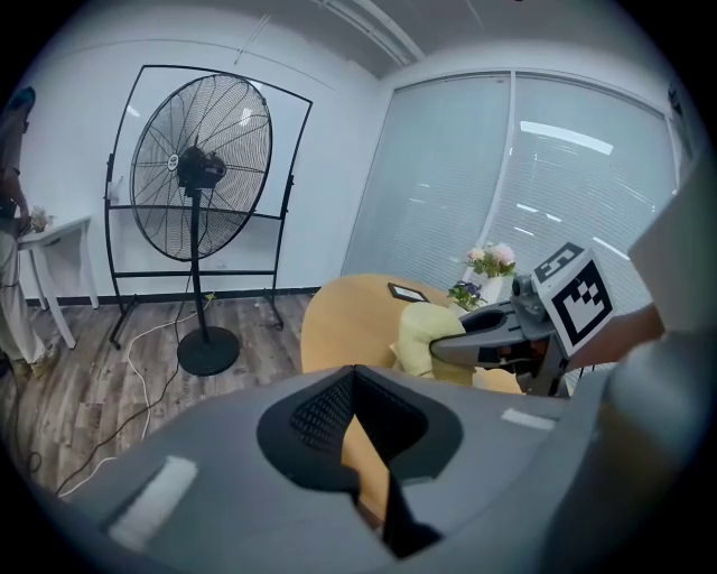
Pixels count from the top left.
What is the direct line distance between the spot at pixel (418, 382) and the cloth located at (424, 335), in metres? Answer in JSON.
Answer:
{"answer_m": 0.121}
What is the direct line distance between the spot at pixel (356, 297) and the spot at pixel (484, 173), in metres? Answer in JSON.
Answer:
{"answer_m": 1.072}
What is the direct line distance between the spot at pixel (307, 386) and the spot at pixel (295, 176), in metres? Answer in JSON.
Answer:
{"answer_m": 1.578}
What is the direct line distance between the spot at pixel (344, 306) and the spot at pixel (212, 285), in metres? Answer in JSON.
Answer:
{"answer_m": 1.527}
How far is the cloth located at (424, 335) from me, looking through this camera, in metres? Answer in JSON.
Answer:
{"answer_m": 0.189}
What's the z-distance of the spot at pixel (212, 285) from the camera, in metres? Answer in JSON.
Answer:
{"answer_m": 1.279}
